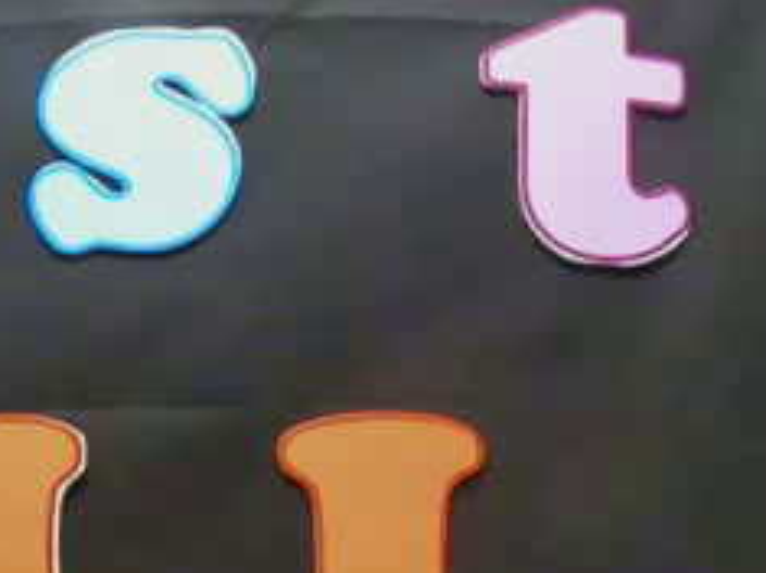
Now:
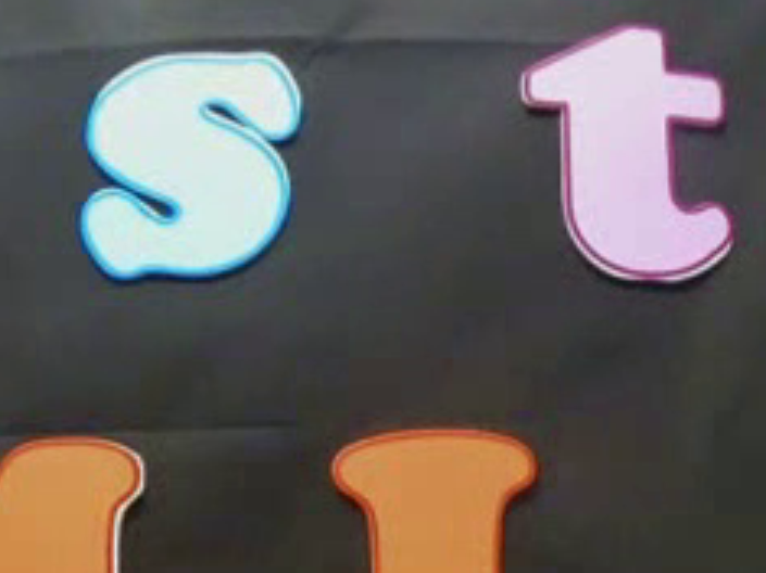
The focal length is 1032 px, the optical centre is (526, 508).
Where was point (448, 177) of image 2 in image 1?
[402, 156]
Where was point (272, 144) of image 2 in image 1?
[224, 120]
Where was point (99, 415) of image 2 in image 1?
[43, 392]
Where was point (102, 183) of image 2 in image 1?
[52, 158]
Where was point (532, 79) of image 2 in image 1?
[492, 60]
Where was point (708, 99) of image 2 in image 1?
[669, 83]
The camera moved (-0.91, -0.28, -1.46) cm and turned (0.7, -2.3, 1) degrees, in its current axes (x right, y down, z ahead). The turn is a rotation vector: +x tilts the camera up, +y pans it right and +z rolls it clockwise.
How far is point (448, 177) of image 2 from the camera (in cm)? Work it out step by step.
In image 1: (402, 156)
Lens distortion: too large to triangulate
Estimated depth ≈ 85.1 cm
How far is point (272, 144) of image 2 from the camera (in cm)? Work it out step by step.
In image 1: (224, 120)
Lens distortion: too large to triangulate
Estimated depth ≈ 82.5 cm
